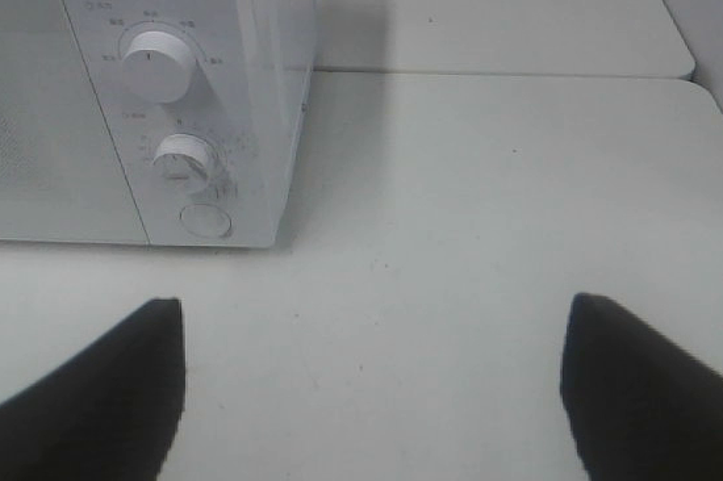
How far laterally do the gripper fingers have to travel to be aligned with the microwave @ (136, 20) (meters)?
left: 0.122 m
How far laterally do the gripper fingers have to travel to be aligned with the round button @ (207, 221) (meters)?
left: 0.112 m
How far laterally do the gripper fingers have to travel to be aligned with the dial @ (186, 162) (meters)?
left: 0.110 m
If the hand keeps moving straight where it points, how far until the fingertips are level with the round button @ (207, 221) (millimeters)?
325 mm
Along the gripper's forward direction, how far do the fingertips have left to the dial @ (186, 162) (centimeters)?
28.0 cm
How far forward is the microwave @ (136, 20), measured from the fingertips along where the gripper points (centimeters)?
26.1 cm
